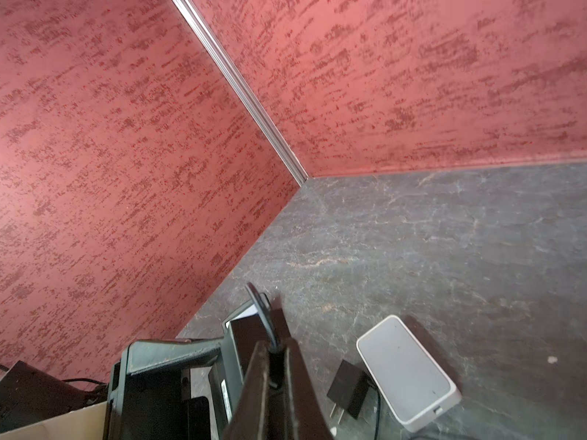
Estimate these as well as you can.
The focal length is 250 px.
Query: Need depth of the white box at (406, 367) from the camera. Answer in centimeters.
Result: approximately 30.7 cm
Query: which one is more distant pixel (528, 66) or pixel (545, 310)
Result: pixel (528, 66)
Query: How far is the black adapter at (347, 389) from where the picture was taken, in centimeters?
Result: approximately 32.3 cm
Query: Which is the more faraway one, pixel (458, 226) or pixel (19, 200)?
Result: pixel (19, 200)
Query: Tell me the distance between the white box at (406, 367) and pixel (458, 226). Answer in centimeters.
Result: approximately 23.4 cm
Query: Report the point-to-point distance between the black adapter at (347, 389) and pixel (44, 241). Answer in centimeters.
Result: approximately 71.9 cm
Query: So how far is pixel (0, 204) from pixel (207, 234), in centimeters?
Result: approximately 47.5 cm
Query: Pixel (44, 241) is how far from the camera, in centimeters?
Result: approximately 54.6 cm
